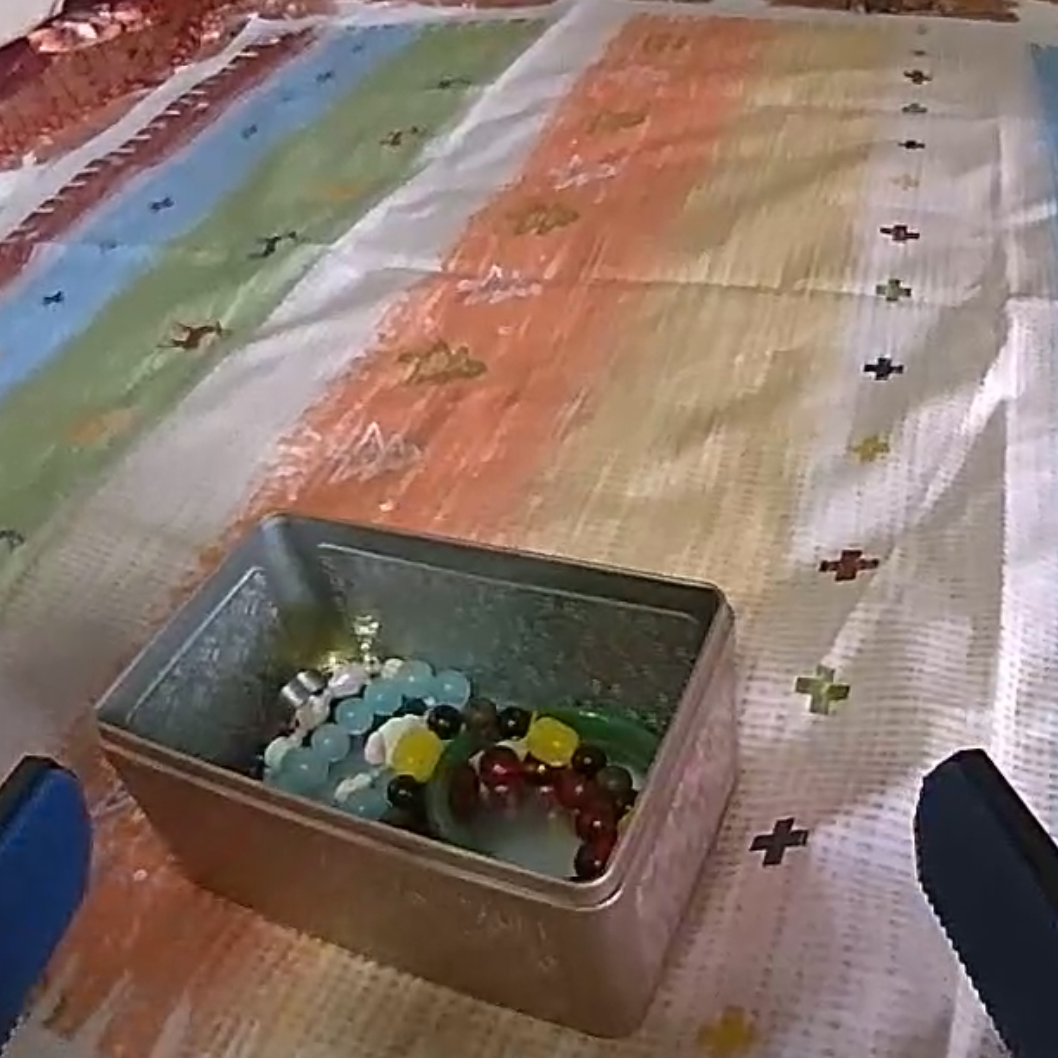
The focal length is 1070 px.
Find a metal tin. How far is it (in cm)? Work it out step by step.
Location: (547, 631)
Edges: (349, 947), (482, 548)
Size in the image = sqrt((482 - 349)**2 + (947 - 548)**2) = 421 px
Physical size ~ 11.0 cm
Distance from the camera = focal length * physical size / size in the image = 1070 * 11.0 / 421 = 28.0 cm
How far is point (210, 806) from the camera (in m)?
0.234
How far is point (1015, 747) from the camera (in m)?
0.274
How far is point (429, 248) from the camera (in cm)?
55.6
